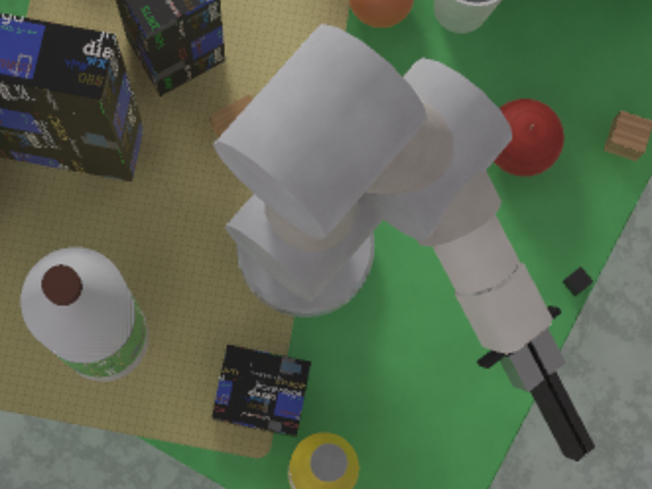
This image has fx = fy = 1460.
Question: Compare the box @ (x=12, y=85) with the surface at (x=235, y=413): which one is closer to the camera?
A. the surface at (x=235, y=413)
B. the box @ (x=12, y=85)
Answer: B

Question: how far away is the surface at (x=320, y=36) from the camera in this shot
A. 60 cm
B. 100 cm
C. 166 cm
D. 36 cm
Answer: B

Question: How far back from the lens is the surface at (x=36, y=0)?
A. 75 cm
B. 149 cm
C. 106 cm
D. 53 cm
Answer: B

